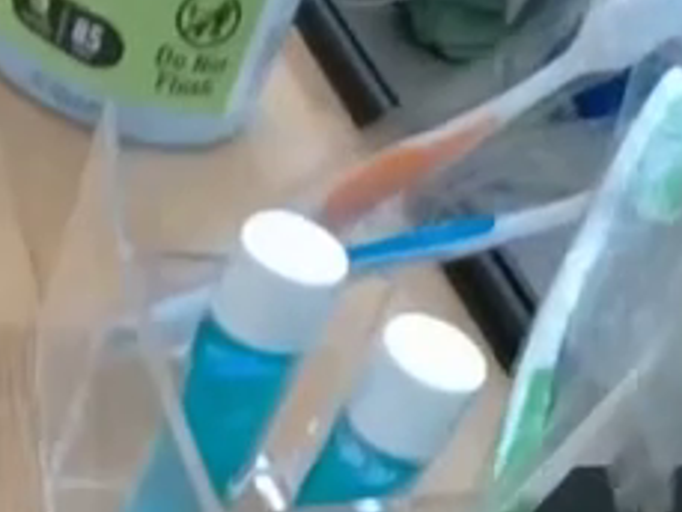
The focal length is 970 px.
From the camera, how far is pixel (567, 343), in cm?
17.6
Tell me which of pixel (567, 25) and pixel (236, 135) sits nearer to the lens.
pixel (567, 25)
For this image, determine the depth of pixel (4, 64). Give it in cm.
37.7
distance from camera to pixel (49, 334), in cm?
29.1
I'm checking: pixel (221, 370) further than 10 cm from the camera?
yep
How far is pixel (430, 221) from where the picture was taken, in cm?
22.9
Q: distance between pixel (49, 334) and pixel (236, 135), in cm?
15.3
